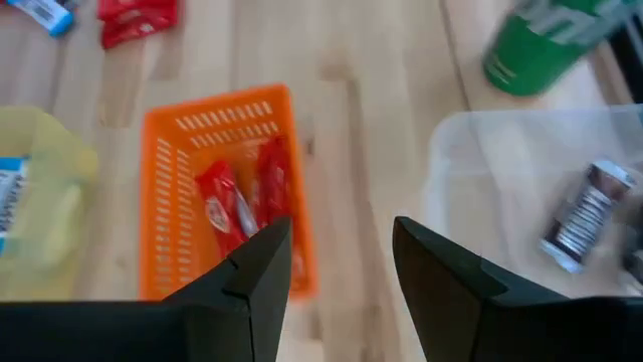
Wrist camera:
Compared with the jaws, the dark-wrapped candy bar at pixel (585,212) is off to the right.
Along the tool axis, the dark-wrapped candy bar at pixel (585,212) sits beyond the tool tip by 11.4 centimetres.
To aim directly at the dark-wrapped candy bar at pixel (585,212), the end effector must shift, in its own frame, down.
